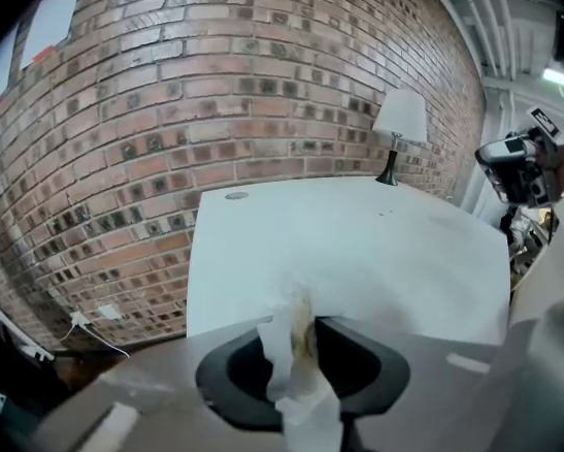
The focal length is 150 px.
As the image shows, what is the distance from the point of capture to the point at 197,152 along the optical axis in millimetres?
391

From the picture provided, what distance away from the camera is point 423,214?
30.7 cm

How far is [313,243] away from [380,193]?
0.352 meters

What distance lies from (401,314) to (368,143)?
0.692m

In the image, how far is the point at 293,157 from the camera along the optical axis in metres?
0.501

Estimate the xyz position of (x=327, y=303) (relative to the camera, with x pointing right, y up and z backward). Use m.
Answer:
(0.044, -0.076, -0.137)

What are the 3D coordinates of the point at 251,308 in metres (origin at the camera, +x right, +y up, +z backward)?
(-0.031, -0.078, -0.137)

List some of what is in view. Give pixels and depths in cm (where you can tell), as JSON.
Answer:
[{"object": "brick wall", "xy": [219, 82]}, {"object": "crumpled white tissue", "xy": [297, 382]}, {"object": "white rectangular counter", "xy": [374, 247], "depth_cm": 20.7}, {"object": "black stem", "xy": [389, 168], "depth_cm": 53.2}]

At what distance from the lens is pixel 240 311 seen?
13.4 centimetres

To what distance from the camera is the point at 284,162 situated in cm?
49.9

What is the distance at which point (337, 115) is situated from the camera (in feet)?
1.563

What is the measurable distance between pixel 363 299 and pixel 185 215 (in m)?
0.510

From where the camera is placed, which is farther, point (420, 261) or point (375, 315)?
point (420, 261)

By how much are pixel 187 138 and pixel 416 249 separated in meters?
0.566

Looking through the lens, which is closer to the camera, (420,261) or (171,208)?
(420,261)

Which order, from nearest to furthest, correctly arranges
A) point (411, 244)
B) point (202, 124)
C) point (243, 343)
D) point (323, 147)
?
point (243, 343)
point (411, 244)
point (202, 124)
point (323, 147)

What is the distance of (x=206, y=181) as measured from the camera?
17.18 inches

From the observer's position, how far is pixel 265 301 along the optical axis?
14.3 cm
